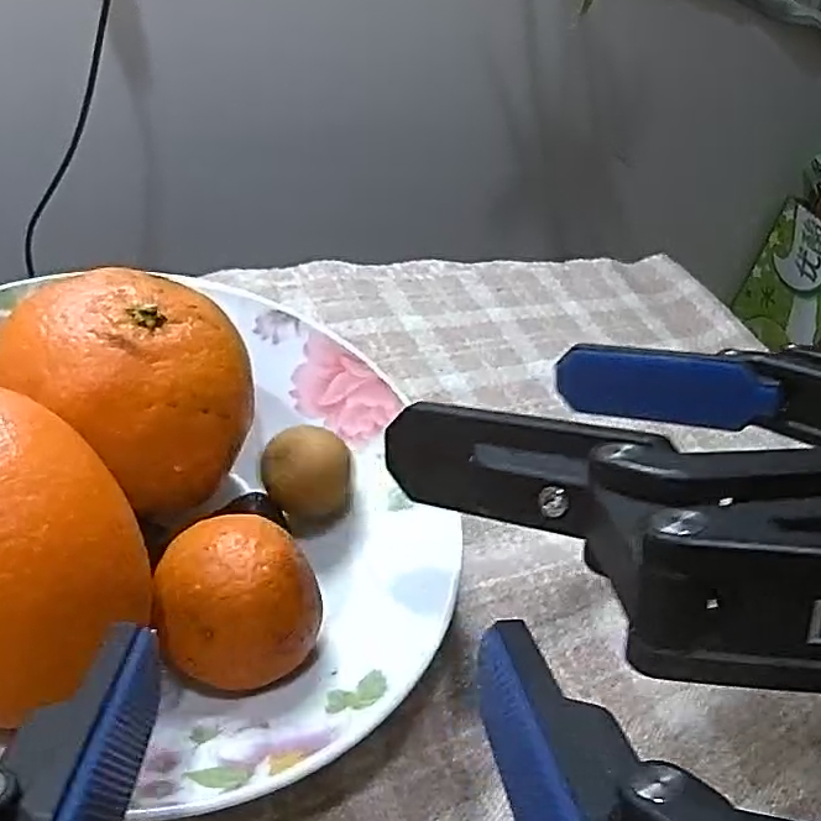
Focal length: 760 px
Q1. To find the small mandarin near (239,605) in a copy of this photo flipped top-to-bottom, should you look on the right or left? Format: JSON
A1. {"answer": "left"}

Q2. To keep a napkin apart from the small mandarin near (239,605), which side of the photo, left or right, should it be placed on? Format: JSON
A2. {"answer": "right"}

